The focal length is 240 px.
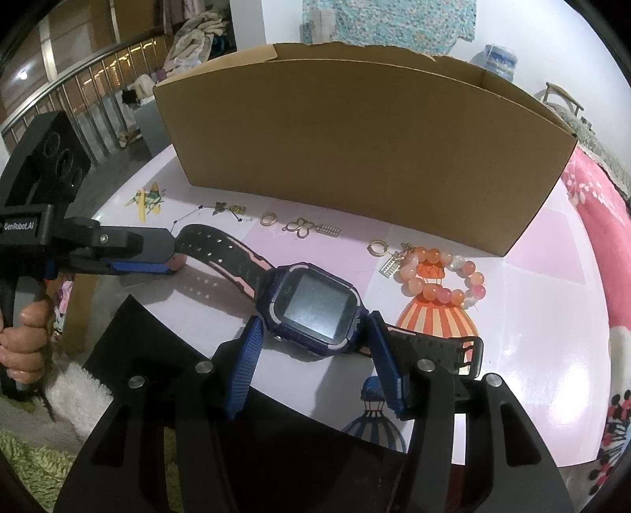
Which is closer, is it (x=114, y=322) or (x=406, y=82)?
(x=406, y=82)

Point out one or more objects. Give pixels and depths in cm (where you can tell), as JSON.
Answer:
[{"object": "bench", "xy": [525, 336]}, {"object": "cardboard box", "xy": [355, 150], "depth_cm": 13.2}, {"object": "smartwatch", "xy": [312, 310], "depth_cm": 11.7}]

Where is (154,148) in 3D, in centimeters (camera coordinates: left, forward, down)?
(97.5, 114.5, -68.9)

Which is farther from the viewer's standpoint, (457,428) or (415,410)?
(457,428)

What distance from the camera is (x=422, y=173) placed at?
127mm

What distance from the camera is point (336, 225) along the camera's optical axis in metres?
0.174

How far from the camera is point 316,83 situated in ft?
0.338

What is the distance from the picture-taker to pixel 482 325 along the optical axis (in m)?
0.120

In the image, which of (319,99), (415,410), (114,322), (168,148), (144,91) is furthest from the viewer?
(144,91)

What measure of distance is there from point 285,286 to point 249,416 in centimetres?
7.5

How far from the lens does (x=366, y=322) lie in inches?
4.57

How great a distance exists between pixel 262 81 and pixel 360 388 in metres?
0.177

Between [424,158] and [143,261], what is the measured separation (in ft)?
0.529

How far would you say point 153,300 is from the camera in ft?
0.488

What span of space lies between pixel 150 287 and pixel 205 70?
0.687ft

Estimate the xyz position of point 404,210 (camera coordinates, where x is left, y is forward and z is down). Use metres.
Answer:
(-0.063, 0.156, -0.035)

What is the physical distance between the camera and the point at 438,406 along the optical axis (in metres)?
0.053

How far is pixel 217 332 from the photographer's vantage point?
0.134 metres
